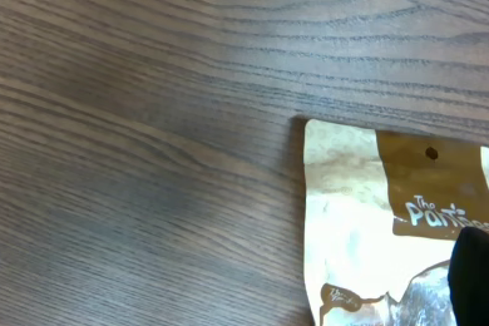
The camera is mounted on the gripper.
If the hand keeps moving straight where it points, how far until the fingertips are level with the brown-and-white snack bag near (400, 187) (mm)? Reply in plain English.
126 mm.
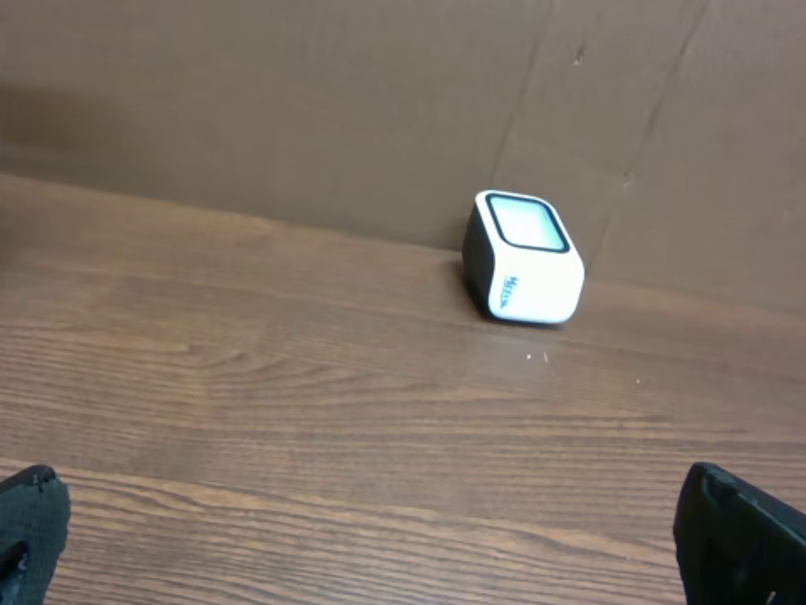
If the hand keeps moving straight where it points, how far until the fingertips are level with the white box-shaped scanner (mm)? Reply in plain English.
375 mm.
